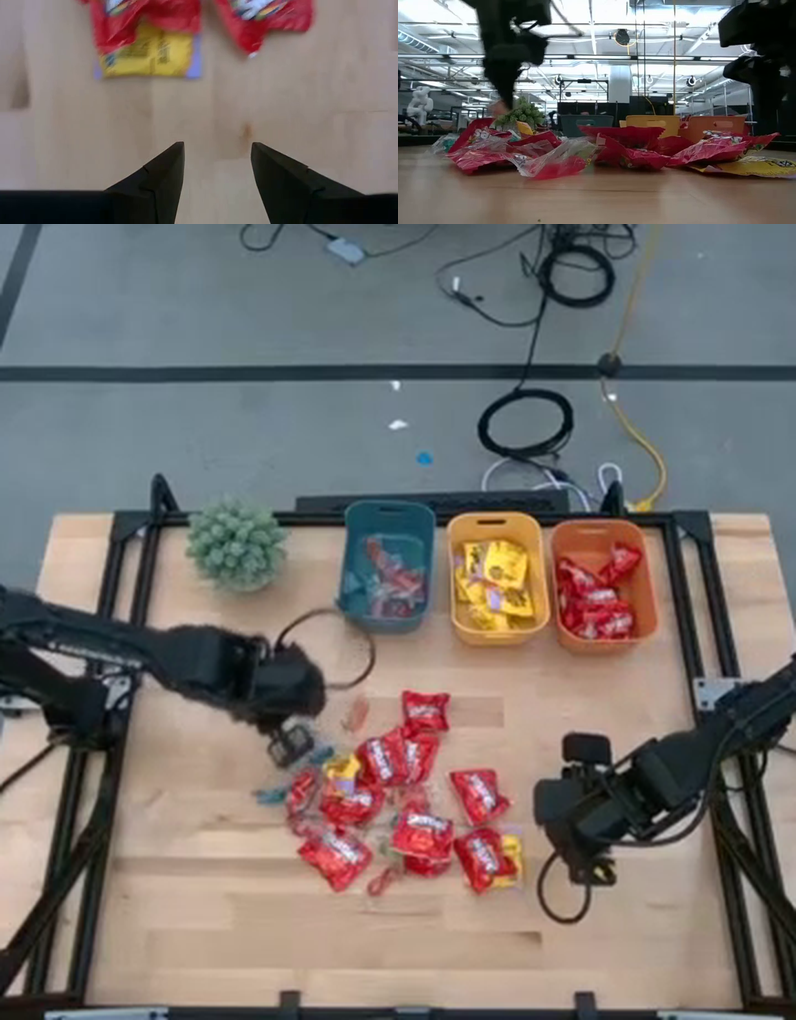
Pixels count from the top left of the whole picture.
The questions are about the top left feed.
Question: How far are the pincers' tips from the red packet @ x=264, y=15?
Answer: About 9.0 centimeters

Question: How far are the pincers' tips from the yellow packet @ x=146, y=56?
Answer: About 8.0 centimeters

